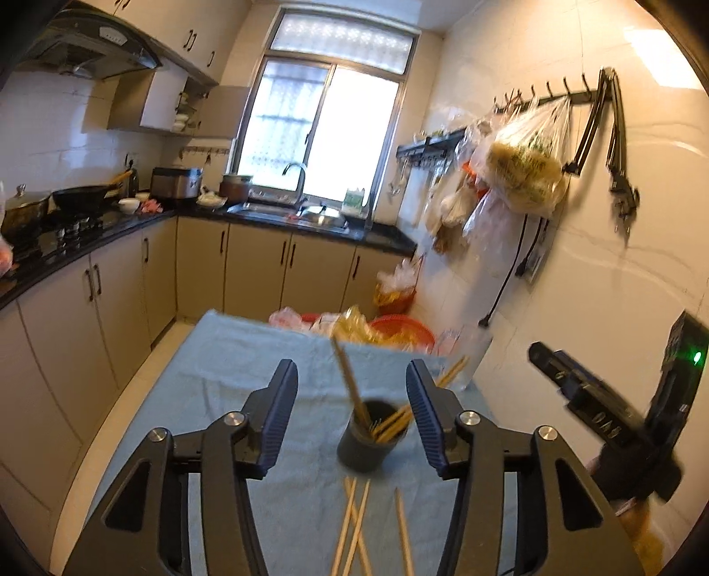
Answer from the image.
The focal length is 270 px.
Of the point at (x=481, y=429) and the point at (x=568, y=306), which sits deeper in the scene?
point at (x=568, y=306)

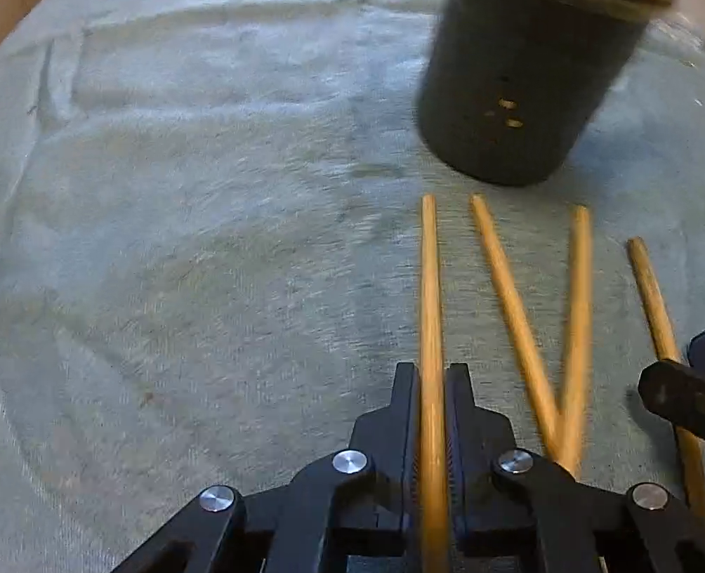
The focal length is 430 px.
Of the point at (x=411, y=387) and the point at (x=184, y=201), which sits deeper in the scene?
point at (x=184, y=201)

